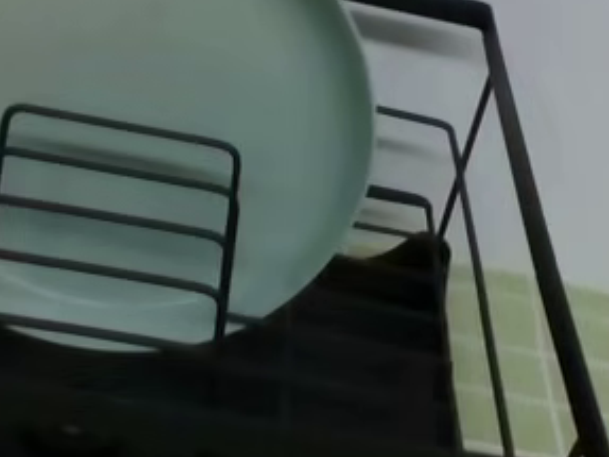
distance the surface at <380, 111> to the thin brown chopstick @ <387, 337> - no thin brown chopstick in this image
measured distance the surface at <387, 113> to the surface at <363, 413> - 181 mm
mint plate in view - true
